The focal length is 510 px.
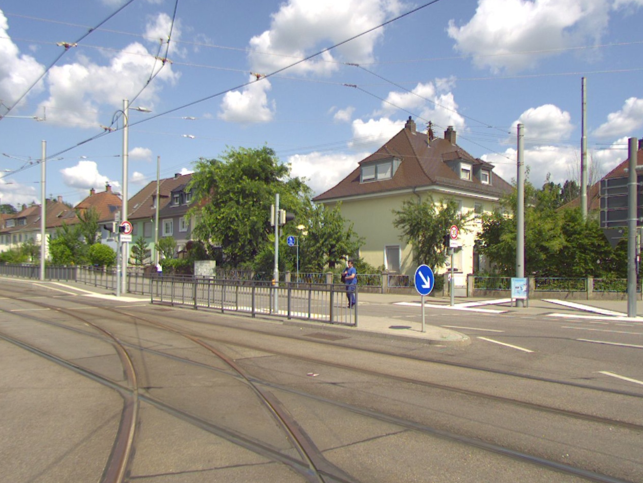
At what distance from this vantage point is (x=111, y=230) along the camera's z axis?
67.9ft

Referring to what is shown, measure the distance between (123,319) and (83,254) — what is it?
50627mm

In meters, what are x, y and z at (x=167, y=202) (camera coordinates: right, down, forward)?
(-16.30, -3.94, 52.84)

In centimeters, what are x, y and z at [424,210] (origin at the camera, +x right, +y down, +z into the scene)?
(569, -161, 2865)

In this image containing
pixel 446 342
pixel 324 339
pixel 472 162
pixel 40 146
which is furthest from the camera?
pixel 472 162

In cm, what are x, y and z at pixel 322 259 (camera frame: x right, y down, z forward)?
(-2, 117, 3469)

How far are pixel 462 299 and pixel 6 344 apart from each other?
21.0 m

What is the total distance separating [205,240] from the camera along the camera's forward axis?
37680 mm

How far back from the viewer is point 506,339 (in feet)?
32.4

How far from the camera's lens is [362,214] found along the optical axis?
35050 millimetres

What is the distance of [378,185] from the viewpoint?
33.6 m

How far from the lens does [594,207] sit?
30.7 meters

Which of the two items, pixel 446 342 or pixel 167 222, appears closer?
pixel 446 342

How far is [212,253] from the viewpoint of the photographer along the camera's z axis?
3832cm

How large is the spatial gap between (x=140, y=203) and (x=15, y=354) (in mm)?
52470

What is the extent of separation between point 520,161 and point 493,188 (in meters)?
12.5

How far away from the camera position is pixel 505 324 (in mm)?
12883

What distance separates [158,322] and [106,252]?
4156 centimetres

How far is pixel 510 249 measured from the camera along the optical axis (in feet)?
90.1

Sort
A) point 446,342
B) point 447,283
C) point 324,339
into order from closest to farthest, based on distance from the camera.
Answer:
point 446,342 < point 324,339 < point 447,283

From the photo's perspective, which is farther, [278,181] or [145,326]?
[278,181]

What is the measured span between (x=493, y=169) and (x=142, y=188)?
41.5 meters

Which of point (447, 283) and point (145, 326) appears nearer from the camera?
point (145, 326)
